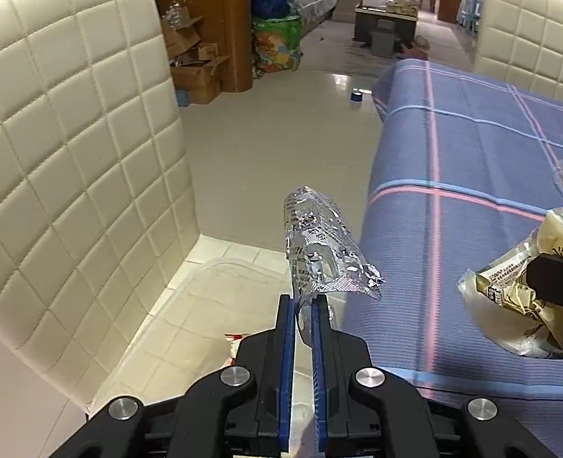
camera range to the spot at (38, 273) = 312mm.
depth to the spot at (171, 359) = 490mm.
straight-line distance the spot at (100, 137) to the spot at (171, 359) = 323mm.
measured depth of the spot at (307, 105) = 2066mm.
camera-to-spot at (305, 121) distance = 1926mm.
